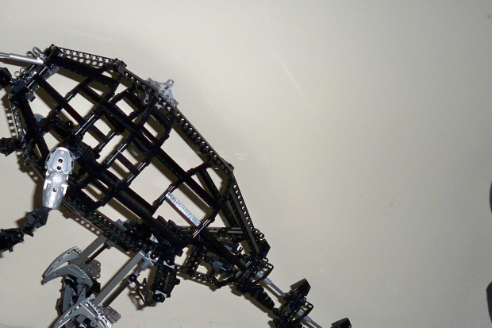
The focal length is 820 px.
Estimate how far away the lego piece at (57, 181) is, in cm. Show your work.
Opposite edges: (62, 146), (53, 209)
Actual size ≈ 6.9 cm
Size in the image = √((62 - 53)² + (209 - 146)²) = 64 px
Depth = focal length · actual size / size in the image = 820 · 6.9 / 64 = 88.4 cm
